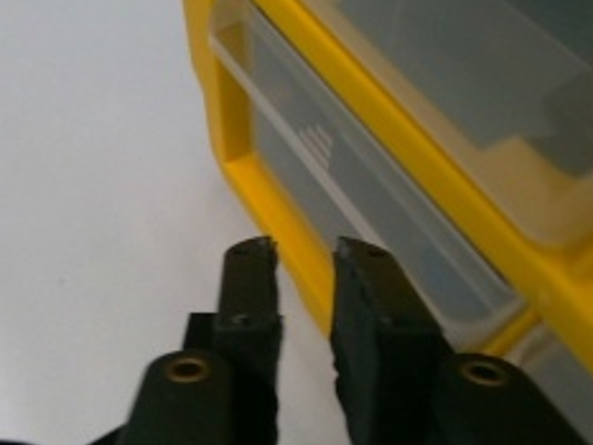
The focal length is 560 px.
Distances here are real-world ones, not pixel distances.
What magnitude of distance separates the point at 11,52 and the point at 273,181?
7.24 inches

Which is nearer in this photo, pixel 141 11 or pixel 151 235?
pixel 151 235

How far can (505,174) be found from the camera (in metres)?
0.107

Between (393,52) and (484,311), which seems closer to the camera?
(484,311)

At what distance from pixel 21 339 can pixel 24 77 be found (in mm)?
150

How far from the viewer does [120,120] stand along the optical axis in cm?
27.6

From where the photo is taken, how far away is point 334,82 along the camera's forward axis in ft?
0.442

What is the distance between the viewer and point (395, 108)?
0.122 meters

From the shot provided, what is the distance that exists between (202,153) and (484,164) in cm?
17.9

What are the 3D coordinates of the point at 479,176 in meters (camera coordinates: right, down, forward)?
(0.035, -0.009, 0.109)

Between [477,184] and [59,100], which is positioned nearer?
[477,184]

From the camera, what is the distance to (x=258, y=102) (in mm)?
177

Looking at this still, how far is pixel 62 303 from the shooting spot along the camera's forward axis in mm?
224

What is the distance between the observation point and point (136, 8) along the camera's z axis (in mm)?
319

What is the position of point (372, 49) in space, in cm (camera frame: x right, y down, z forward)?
(1.6, -3.8, 12.5)

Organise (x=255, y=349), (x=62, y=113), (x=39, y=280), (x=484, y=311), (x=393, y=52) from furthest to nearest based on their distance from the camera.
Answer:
1. (x=62, y=113)
2. (x=39, y=280)
3. (x=393, y=52)
4. (x=484, y=311)
5. (x=255, y=349)

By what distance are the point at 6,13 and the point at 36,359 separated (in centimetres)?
21.6

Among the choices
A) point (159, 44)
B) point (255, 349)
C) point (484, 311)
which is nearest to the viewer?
point (255, 349)

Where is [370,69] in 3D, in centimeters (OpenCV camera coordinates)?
(1.6, -3.3, 12.4)

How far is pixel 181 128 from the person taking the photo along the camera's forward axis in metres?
0.274

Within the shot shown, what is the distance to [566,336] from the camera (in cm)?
10.5

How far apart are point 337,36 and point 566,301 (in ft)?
0.246

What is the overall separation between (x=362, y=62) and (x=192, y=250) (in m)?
0.138
